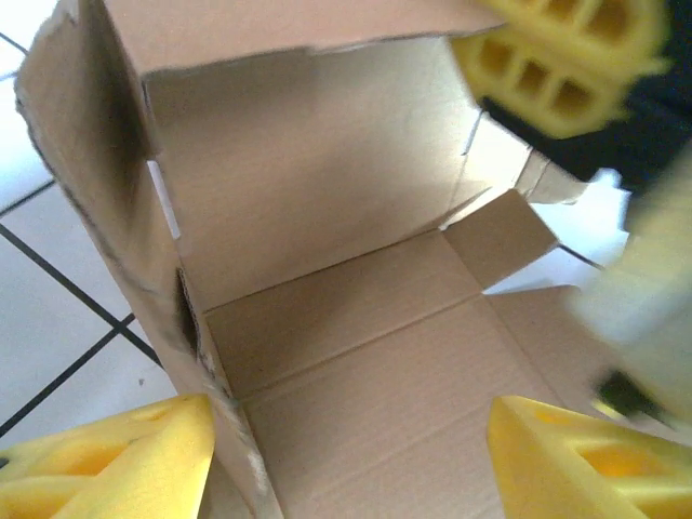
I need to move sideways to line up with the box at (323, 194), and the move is 11 millimeters left.
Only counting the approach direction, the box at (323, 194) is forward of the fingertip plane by 116 millimeters.
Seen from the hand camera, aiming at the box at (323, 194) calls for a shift up.
